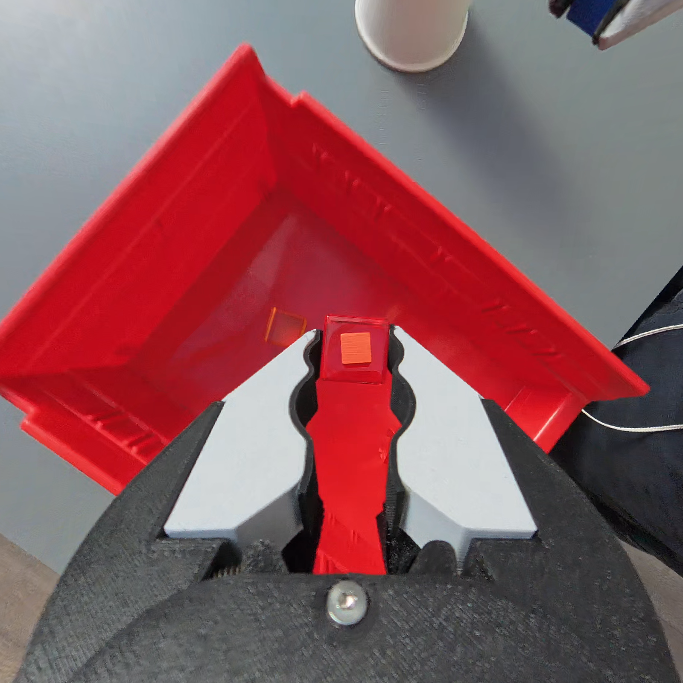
> Give me the range from the camera to the spot at (x=506, y=474). Report lengths in centimetres.
7.0
> Give me the range from the camera to the spot at (x=384, y=195). Report lengths in centimetres.
19.8
> Give me the range from the camera to the spot at (x=39, y=301). Report lengths in centimetres.
17.1
> Give me the range from the camera to the spot at (x=477, y=54). Report lengths in centimetres.
29.0
> Give me the range from the camera to the spot at (x=486, y=456). Report lengths in centimetres.
7.4
